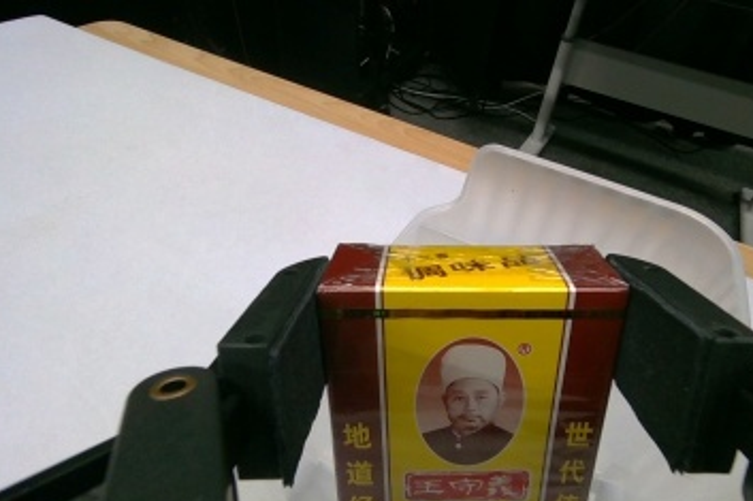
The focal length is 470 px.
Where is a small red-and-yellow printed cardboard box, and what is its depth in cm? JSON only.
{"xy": [470, 331], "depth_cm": 8.4}
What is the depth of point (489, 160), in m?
0.235
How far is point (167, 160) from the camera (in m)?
0.340
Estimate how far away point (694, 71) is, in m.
1.434
